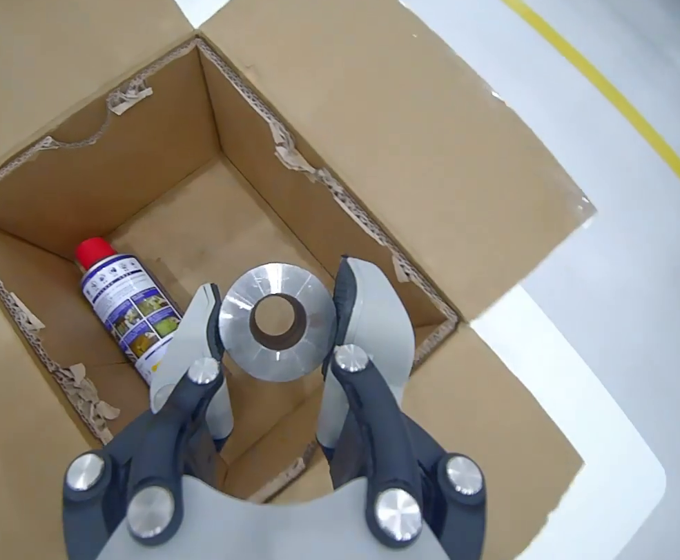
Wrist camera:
<question>I want to know how far point (54, 46) is from the camera.
a. 86.8 centimeters
b. 19.8 centimeters
c. 32.4 centimeters
d. 53.1 centimeters</question>
<answer>b.</answer>
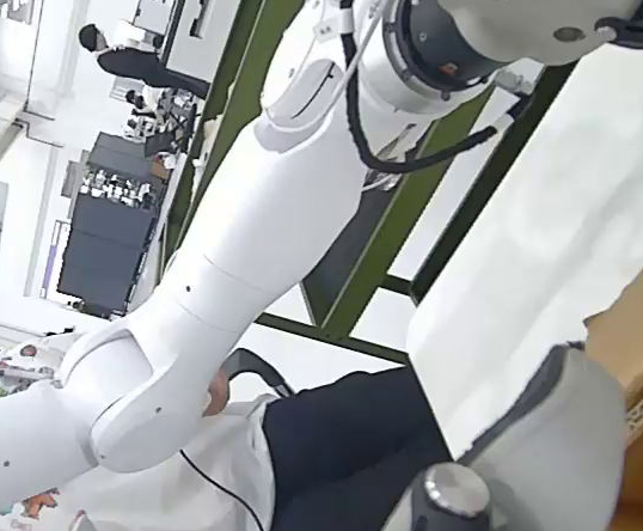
<question>I want to know how far point (238, 499) is from the camera.
a. 154.4 centimeters
b. 35.1 centimeters
c. 73.6 centimeters</question>
<answer>c.</answer>
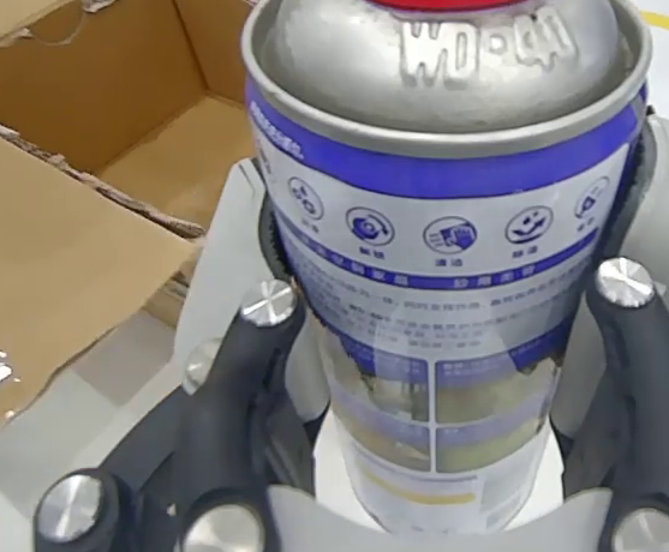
<question>I want to know how far point (195, 459) is from the camera.
a. 7.7 centimeters
b. 13.6 centimeters
c. 42.7 centimeters
d. 24.1 centimeters</question>
<answer>a.</answer>
